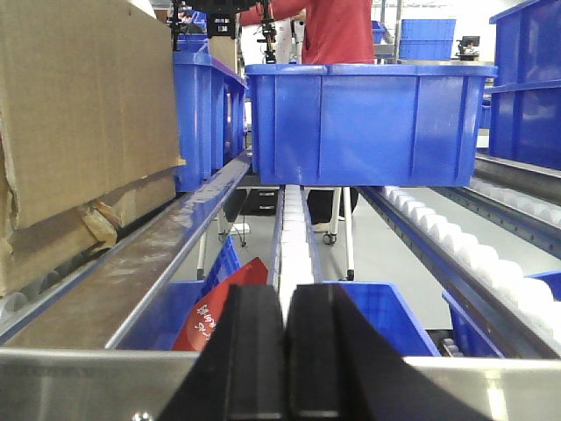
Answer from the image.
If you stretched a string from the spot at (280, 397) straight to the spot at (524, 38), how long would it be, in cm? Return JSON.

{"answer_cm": 97.8}

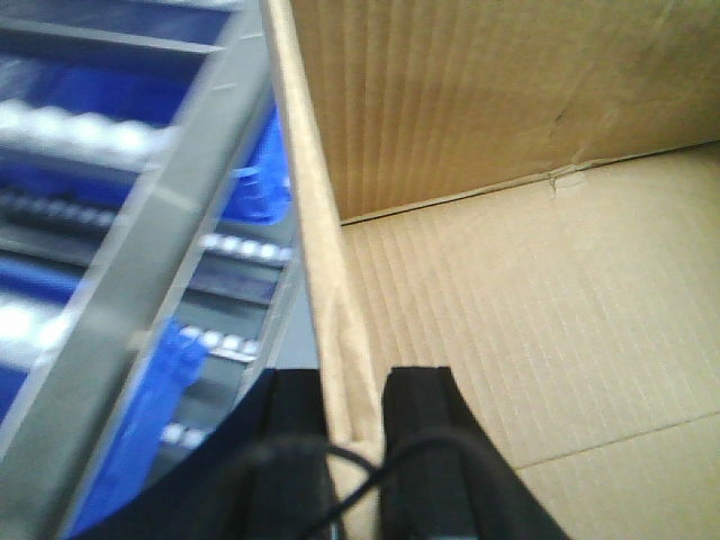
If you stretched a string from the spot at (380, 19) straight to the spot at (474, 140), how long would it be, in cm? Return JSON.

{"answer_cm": 11.1}

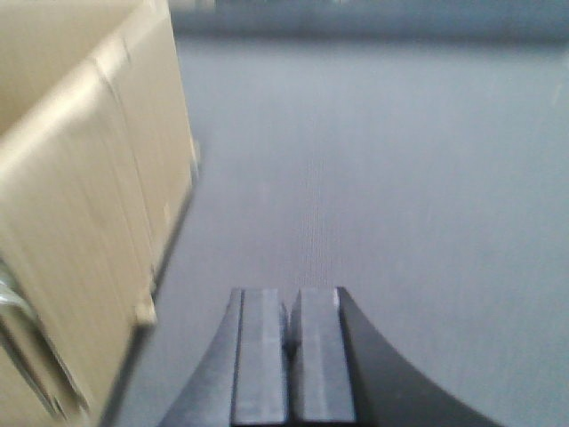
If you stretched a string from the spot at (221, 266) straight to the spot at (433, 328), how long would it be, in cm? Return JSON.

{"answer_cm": 18.7}

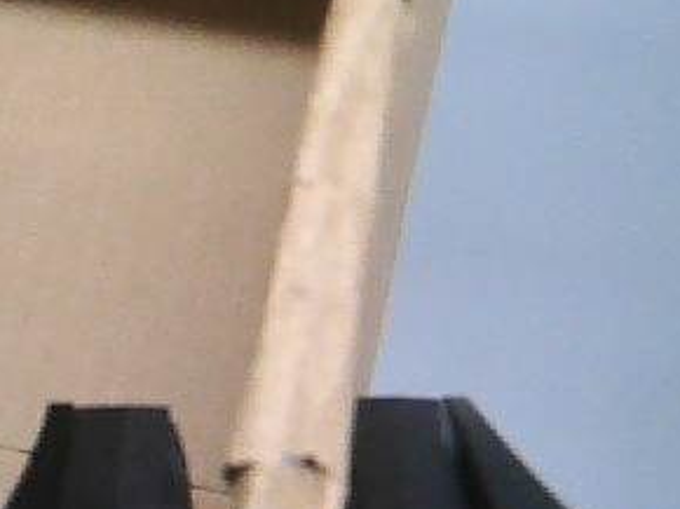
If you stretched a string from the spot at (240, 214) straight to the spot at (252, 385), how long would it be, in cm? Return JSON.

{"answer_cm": 21.5}

